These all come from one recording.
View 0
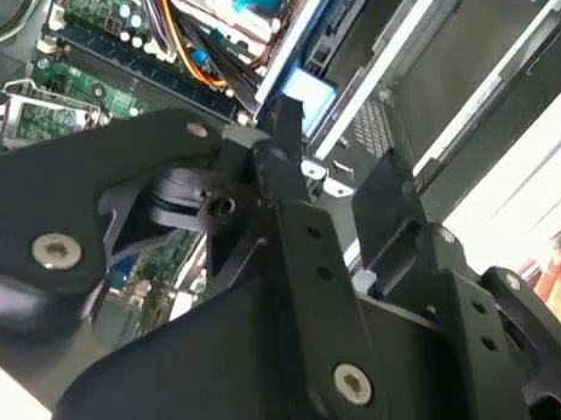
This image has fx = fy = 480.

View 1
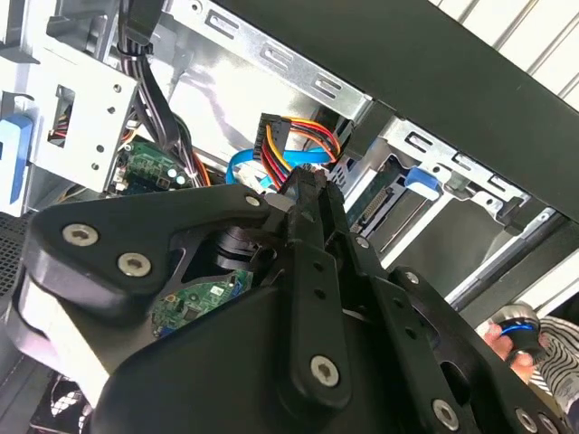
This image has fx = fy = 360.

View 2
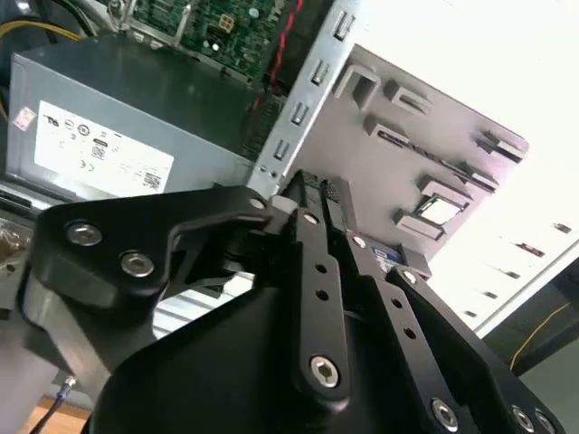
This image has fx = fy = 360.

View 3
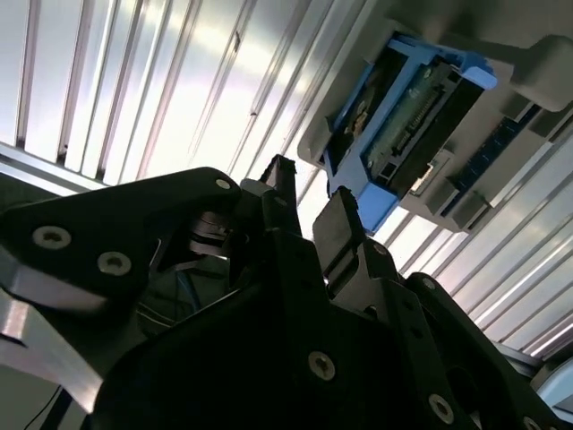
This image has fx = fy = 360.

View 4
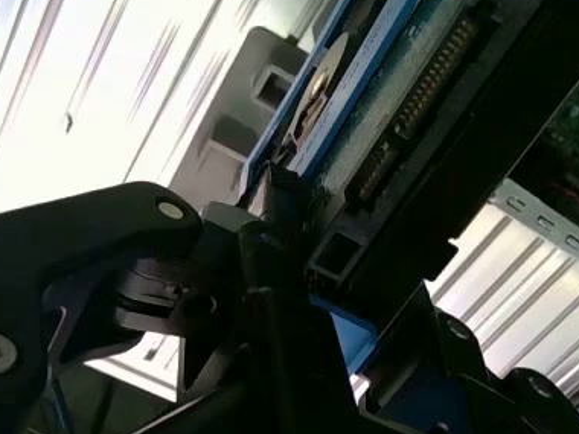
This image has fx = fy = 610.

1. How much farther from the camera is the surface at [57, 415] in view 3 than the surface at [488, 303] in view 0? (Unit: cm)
92.0 centimetres
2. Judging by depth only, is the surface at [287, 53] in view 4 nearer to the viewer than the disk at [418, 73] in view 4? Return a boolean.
false
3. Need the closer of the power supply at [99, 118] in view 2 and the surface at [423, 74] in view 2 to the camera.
the power supply at [99, 118] in view 2
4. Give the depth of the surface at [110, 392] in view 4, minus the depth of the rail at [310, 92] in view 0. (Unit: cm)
140.6 centimetres
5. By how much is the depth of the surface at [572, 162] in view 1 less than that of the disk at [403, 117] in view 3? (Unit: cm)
4.2 centimetres
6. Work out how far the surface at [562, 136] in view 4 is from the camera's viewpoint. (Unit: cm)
47.4 centimetres
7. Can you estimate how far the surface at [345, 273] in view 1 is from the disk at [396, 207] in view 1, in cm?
8.2 centimetres
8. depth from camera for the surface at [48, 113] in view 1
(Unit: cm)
15.3 centimetres
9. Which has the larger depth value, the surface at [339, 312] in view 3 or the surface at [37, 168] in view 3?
the surface at [37, 168] in view 3
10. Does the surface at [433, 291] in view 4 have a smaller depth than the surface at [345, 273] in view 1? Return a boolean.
false
